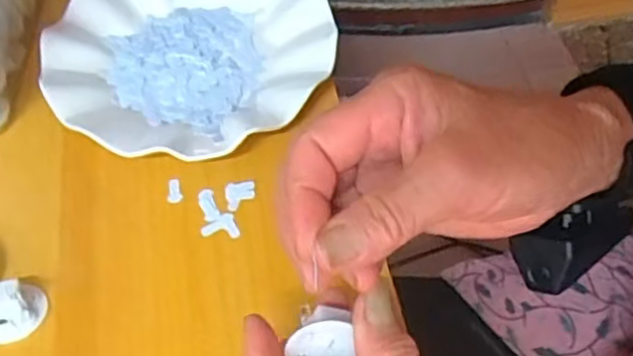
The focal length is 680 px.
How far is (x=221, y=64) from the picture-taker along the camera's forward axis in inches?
17.72

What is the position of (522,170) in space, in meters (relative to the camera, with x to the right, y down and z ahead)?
(0.074, -0.003, 0.242)

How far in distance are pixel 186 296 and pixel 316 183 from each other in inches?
5.37

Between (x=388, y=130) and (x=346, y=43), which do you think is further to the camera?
(x=346, y=43)

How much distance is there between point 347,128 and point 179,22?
10.18 inches

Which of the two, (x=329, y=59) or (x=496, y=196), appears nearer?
(x=496, y=196)

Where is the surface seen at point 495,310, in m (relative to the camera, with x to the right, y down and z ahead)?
(0.119, 0.088, 0.449)

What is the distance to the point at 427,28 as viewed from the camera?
1.188 m

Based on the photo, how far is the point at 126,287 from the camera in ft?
1.192

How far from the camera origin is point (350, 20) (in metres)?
1.177

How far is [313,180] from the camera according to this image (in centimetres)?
25.3

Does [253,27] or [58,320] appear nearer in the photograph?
[58,320]

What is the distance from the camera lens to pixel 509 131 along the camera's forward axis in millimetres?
248

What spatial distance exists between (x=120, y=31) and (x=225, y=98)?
0.331 ft

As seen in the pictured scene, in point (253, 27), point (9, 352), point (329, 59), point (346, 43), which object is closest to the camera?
point (9, 352)

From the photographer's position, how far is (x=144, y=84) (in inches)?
17.29

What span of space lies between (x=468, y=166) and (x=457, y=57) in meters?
0.991

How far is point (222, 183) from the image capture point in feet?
1.306

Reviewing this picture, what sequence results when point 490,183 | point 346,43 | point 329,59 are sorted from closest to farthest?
point 490,183
point 329,59
point 346,43

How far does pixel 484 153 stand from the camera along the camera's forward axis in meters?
0.243

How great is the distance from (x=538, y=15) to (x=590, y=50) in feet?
0.359

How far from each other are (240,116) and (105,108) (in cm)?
8.5

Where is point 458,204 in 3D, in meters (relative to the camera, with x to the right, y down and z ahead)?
(0.051, 0.009, 0.241)
